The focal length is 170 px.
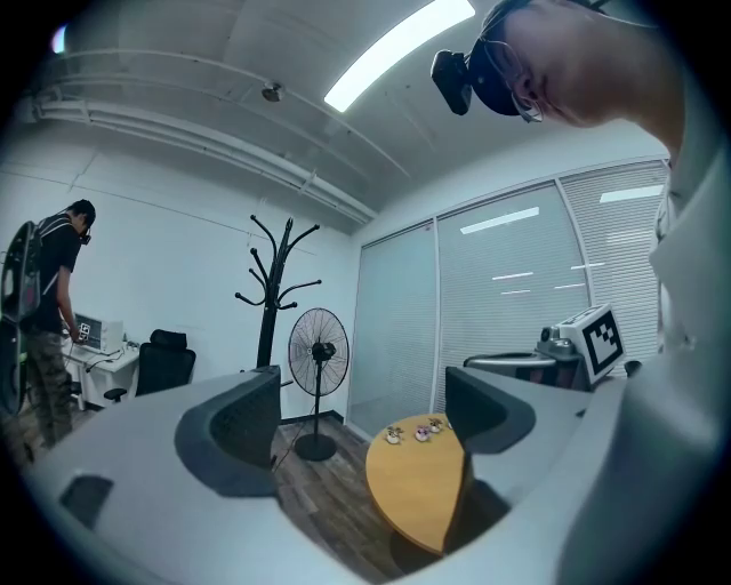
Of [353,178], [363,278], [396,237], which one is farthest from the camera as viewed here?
[353,178]

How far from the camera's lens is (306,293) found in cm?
205.4

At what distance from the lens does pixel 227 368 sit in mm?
1340

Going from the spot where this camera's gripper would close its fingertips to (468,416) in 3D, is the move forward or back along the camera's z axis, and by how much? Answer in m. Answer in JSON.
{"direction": "back", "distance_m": 0.051}

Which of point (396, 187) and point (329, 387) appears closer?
point (329, 387)

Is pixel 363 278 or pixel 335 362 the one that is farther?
pixel 363 278

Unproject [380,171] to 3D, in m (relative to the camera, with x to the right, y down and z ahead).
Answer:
(0.240, -1.853, 2.383)

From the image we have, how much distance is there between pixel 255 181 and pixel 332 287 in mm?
1721

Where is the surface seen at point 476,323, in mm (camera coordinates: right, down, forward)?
(815, 253, 1117)

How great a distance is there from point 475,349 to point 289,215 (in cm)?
243.9

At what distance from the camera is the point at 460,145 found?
1.433m

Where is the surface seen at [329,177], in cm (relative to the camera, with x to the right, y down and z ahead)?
(-51.3, -159.4, 216.0)

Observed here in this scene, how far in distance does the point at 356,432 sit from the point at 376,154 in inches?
145.09

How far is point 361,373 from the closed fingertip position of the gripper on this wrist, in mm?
1979

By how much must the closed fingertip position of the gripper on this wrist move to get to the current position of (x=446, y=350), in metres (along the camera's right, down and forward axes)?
(0.629, 0.428, 1.134)

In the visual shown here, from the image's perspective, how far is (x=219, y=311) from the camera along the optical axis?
1.376m

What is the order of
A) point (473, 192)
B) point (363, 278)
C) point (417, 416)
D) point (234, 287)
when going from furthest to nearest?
point (363, 278) > point (234, 287) > point (473, 192) > point (417, 416)

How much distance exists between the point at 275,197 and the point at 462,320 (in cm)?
245.3

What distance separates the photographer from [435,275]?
57.10 inches

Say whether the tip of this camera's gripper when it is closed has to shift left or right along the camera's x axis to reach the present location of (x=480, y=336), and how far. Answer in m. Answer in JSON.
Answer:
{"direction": "right", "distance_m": 0.819}

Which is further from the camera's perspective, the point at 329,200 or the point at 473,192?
the point at 329,200

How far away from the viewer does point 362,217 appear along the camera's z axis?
2259 mm

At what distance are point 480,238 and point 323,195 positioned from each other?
1.719m

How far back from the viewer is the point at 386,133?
1.744 metres

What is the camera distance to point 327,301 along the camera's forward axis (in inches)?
87.77

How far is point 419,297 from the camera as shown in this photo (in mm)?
1527

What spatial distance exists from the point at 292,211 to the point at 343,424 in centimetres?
284.3
